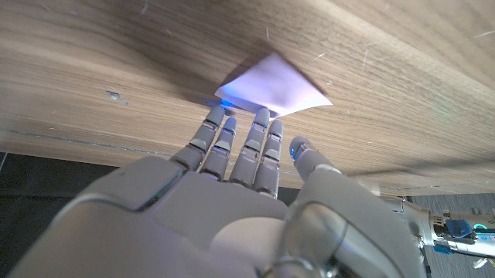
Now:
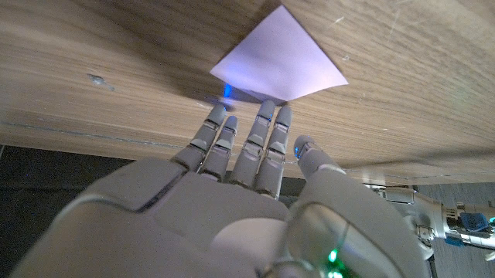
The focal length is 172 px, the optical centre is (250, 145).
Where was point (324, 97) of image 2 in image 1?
[314, 113]
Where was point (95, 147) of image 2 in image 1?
[98, 155]
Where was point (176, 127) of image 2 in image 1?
[180, 137]
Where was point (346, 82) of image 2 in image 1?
[330, 103]
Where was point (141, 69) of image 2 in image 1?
[155, 87]
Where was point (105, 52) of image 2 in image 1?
[126, 74]
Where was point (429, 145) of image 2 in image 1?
[414, 157]
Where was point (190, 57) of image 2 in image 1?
[199, 79]
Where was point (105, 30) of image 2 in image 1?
[130, 58]
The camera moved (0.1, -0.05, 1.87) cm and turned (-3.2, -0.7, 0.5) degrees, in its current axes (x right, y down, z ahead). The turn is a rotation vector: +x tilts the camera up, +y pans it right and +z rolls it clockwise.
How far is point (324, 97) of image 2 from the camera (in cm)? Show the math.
Same point in image 1: (314, 113)
Lens distortion: small
With the camera's turn undone = (314, 113) rotated by (3.2, 0.7, -0.5) degrees = (317, 102)
Disparity in x = 317 - 324 = -7 px, too small to triangulate
Depth by eye ~ 15.4 cm
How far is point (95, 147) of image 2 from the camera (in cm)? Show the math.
Same point in image 1: (98, 155)
Lens distortion: small
With the camera's turn undone = (98, 155) rotated by (3.2, 0.7, -0.5) degrees = (102, 147)
Disparity in x = 102 - 95 = 7 px, too small to triangulate
Depth by eye ~ 40.3 cm
